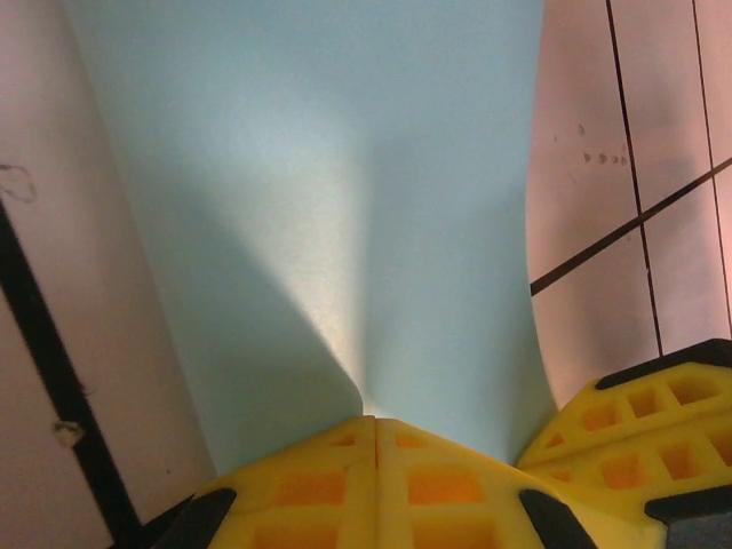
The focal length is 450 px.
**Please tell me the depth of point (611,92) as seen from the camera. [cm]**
16.9

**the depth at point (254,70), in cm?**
8.2

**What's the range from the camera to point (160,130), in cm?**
7.2

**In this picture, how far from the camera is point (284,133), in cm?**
8.5

